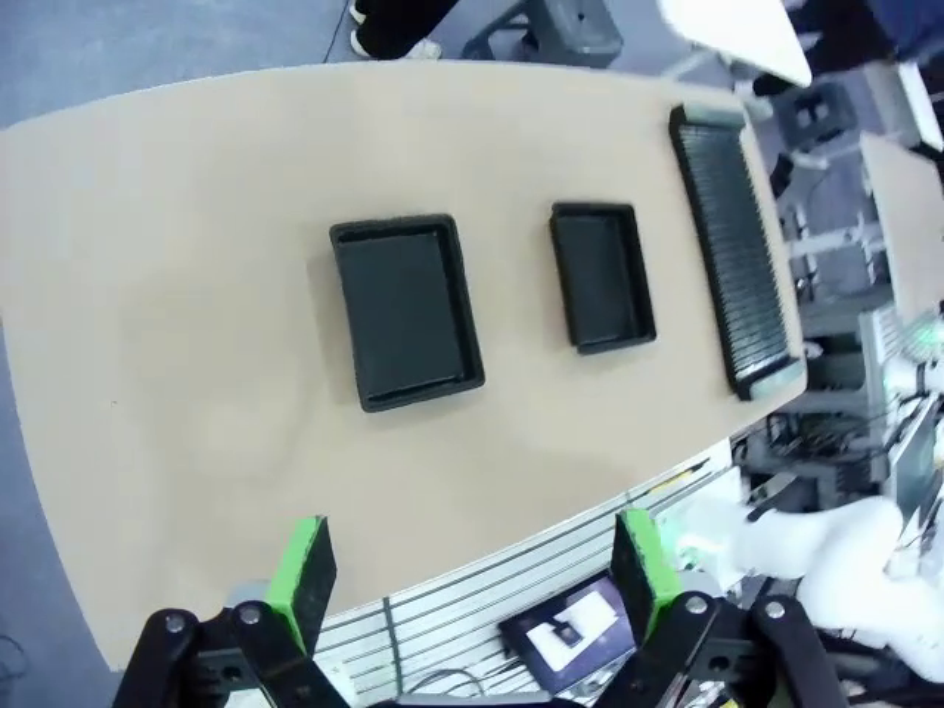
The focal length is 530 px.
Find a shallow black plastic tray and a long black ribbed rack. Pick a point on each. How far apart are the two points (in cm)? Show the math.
Shallow black plastic tray: at (415, 339), depth ≈ 57.1 cm
Long black ribbed rack: at (761, 368), depth ≈ 80.6 cm
Gap across the image ≈ 54.9 cm
Depth gap = 80.6 − 57.1 = 23.5 cm
Straight-line distance = √(gap across the image² + depth gap²) = √(54.9² + 23.5²) = 59.7 cm
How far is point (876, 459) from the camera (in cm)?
145.4
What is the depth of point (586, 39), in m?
1.327
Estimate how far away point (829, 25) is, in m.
1.716
